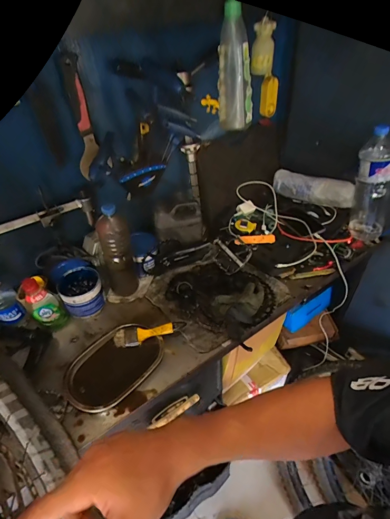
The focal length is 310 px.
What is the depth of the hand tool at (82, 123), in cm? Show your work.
Edges: (64, 50), (88, 178)
True span across the view ≈ 27.3 cm
Apparent span = √((88 − 64)² + (178 − 50)²) = 130 px
Depth = focal length × true span / apparent span = 310 × 27.3 / 130 = 65.1 cm
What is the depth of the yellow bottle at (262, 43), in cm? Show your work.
Edges: (266, 16), (260, 76)
True span across the view ≈ 11.3 cm
Apparent span = √((266 − 260)² + (76 − 16)²) = 60 px
Depth = focal length × true span / apparent span = 310 × 11.3 / 60 = 58.4 cm
